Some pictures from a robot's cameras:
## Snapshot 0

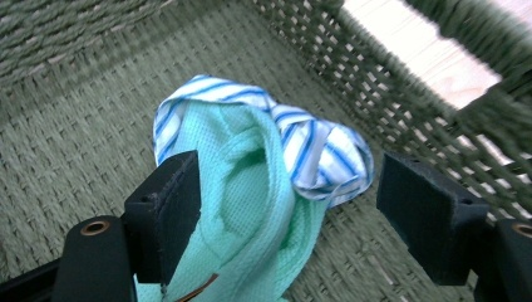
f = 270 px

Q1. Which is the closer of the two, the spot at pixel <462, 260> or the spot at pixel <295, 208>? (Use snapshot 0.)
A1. It looks like the spot at pixel <462, 260> is nearer.

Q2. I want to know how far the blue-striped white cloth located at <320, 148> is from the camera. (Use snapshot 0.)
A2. I'd estimate 14 cm.

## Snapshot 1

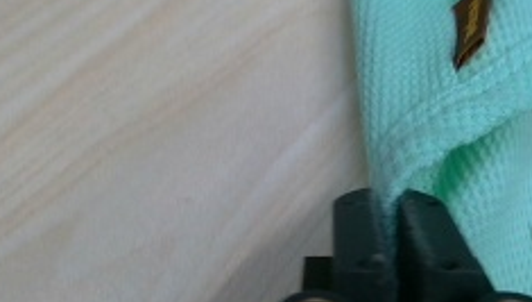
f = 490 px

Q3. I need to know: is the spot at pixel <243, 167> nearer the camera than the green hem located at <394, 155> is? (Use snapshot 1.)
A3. no

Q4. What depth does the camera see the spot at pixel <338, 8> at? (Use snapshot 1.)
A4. That's 16 cm.

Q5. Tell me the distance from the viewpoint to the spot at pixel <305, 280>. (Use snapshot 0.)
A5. Roughly 17 cm from the viewpoint.

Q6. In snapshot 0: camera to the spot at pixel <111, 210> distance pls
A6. I'd estimate 19 cm.

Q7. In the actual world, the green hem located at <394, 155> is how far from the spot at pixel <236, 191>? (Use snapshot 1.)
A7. That's roughly 5 cm.

